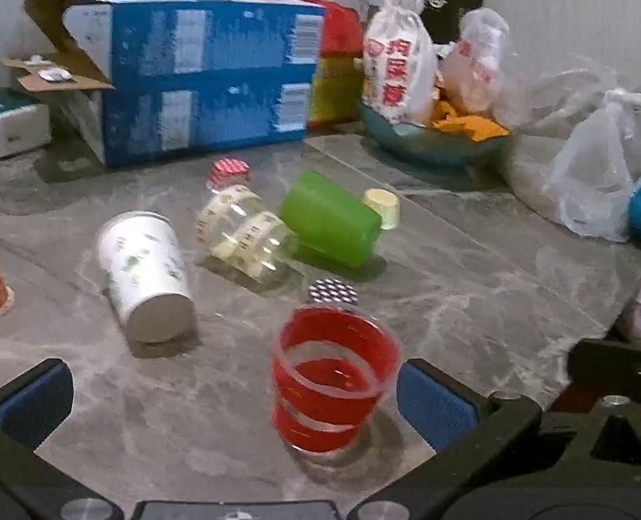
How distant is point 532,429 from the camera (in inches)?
3.54

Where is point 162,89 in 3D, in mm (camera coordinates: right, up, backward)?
(-183, 204, -552)

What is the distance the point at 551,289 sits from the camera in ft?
1.658

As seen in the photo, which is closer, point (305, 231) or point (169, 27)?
point (305, 231)

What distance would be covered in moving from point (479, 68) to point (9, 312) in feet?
2.098

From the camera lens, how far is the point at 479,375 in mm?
382

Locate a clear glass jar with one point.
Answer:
(244,236)

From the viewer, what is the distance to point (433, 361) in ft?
1.274

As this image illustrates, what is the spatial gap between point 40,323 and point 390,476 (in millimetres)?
276

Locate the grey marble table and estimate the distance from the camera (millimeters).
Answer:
(470, 283), 489 millimeters

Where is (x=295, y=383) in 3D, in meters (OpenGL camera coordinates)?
(-0.012, -0.065, -0.259)

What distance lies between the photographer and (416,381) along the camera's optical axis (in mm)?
133

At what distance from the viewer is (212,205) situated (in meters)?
0.411

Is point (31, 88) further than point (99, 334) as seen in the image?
Yes

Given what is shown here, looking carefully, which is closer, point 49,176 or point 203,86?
point 49,176

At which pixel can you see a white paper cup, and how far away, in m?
[147,276], 0.329 m

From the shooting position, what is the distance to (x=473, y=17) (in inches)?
24.66

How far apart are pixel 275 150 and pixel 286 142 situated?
39mm

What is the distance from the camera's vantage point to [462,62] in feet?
2.190

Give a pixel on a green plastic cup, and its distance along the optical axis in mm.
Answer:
(328,219), 444 mm

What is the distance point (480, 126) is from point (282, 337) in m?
0.501
